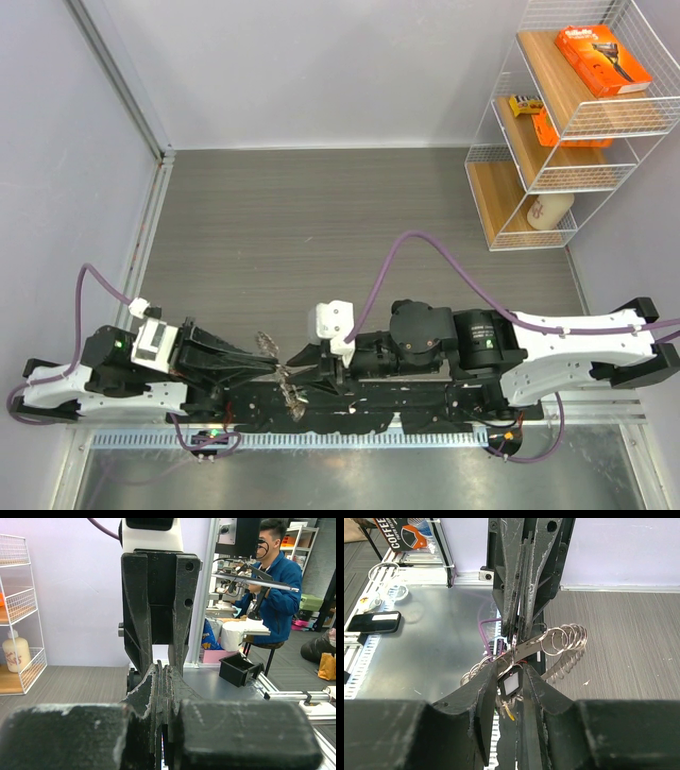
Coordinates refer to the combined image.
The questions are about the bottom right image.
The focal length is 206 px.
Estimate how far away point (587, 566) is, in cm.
67.9
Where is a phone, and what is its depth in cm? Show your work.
Position in the image: (373, 621)
Edge pixels: (348, 624), (400, 621)
Size in pixels = sqrt((400 - 348)^2 + (624 - 621)^2) = 52 px
Physical size: about 15.1 cm
Depth = focal length * physical size / size in pixels = 206 * 15.1 / 52 = 59.8 cm
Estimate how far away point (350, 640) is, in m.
0.562
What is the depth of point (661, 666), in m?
0.532
